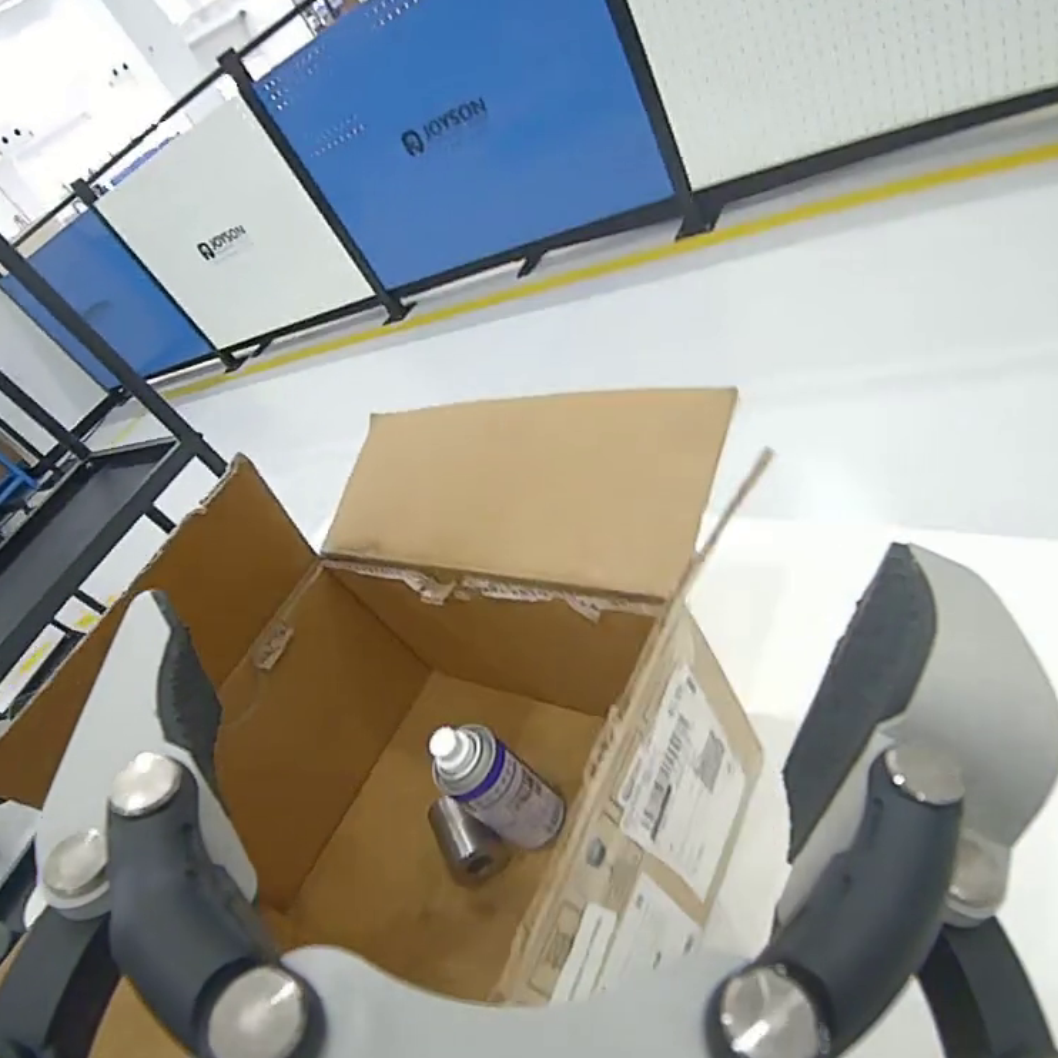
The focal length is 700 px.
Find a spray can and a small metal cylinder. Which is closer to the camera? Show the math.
Spray can: pixel (475, 770), depth ~ 40.2 cm
Small metal cylinder: pixel (469, 843), depth ~ 44.8 cm
Depths: 40.2 < 44.8
Closer to the camera: spray can
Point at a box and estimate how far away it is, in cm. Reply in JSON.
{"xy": [506, 566], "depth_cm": 40.9}
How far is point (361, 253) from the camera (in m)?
2.84
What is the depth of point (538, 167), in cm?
233.4
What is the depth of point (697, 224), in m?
2.34
